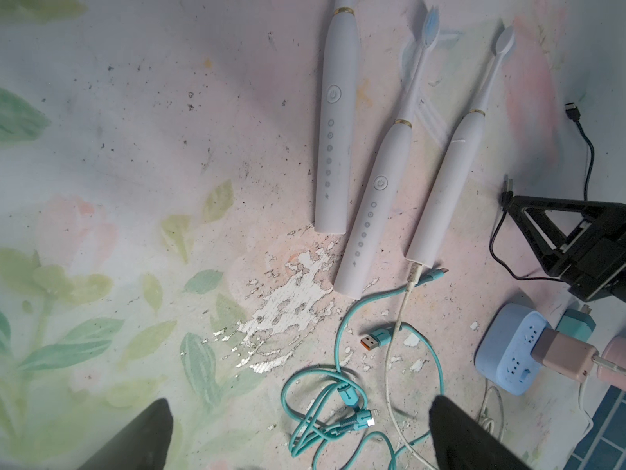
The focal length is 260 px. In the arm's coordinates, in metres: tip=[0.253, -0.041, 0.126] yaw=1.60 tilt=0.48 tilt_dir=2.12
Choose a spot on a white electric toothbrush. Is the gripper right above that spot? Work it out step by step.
White electric toothbrush: pixel (422, 253)
Spot straight below the gripper: (236, 288)
Error right in the picture ~ 0.163 m
Error up in the picture ~ 0.014 m
Picture right, in the arm's axes = (cos(yaw), sin(yaw)) = (cos(1.60), sin(1.60)) = (-0.029, 1.000)
Picture up, in the arm's axes = (-sin(yaw), cos(yaw)) = (-1.000, -0.029)
Move = error right * picture right + error up * picture up = 0.163 * (-0.029, 1.000) + 0.014 * (-1.000, -0.029) = (-0.019, 0.163) m
Goal = tip + move = (0.253, -0.041) + (-0.019, 0.163) = (0.234, 0.122) m
Length of the move = sqrt((-0.019)**2 + 0.163**2) = 0.164 m
Lined up (within 0.02 m)? 0.164 >= 0.02, so no
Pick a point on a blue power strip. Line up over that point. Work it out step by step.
Blue power strip: pixel (505, 363)
Spot straight below the gripper: (236, 288)
Error right in the picture ~ 0.303 m
Error up in the picture ~ -0.122 m
Picture right, in the arm's axes = (cos(yaw), sin(yaw)) = (cos(1.60), sin(1.60)) = (-0.029, 1.000)
Picture up, in the arm's axes = (-sin(yaw), cos(yaw)) = (-1.000, -0.029)
Move = error right * picture right + error up * picture up = 0.303 * (-0.029, 1.000) + (-0.122) * (-1.000, -0.029) = (0.113, 0.307) m
Goal = tip + move = (0.253, -0.041) + (0.113, 0.307) = (0.366, 0.266) m
Length of the move = sqrt(0.113**2 + 0.307**2) = 0.327 m
Lined up already (within 0.02 m)? 0.327 >= 0.02, so no
